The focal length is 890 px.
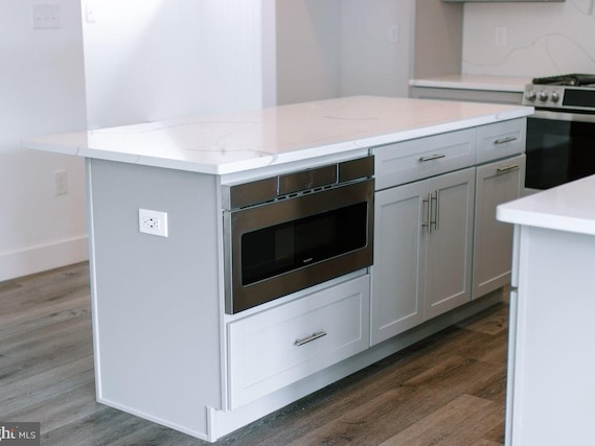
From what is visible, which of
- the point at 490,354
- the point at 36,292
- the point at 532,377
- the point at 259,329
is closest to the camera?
the point at 532,377

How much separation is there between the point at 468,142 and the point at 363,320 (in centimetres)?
95

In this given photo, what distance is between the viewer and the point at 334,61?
5.94 meters

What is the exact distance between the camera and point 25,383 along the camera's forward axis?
330 cm

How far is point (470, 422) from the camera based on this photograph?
296cm

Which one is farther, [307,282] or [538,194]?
[307,282]

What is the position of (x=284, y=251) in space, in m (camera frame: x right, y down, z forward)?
(-0.04, 0.09, 2.86)

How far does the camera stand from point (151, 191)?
276 centimetres

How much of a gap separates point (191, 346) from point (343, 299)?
2.04 feet

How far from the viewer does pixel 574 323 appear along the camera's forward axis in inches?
82.0

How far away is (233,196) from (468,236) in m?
1.51

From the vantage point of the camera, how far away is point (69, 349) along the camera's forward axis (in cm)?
364

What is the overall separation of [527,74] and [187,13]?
7.85ft

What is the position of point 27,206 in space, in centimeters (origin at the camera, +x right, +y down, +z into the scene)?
(-141, -9, 462)

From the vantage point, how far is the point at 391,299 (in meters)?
3.38

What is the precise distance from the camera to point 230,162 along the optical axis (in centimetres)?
255

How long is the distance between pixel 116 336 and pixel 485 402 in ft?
4.27

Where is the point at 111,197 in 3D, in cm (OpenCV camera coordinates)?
(-60, -8, 287)

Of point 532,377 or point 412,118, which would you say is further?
point 412,118

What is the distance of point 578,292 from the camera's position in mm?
2065

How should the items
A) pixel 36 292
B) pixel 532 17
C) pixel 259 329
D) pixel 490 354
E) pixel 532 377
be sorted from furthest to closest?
pixel 532 17 → pixel 36 292 → pixel 490 354 → pixel 259 329 → pixel 532 377

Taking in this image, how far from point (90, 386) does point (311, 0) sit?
10.7 feet

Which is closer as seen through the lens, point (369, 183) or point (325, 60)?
point (369, 183)
